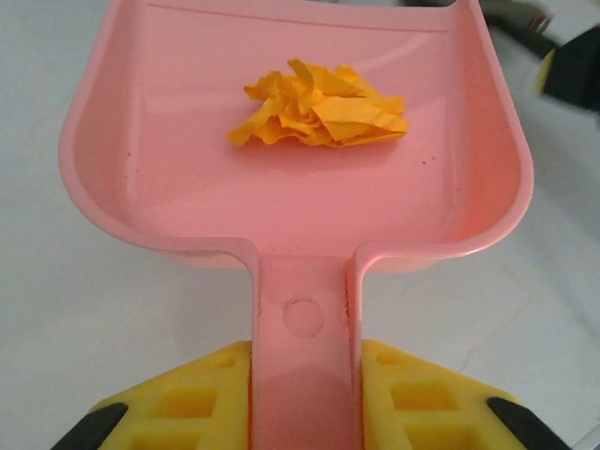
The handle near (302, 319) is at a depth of 3.3 inches.
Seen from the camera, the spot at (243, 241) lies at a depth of 3.5 inches.
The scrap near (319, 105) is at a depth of 5.4 inches.
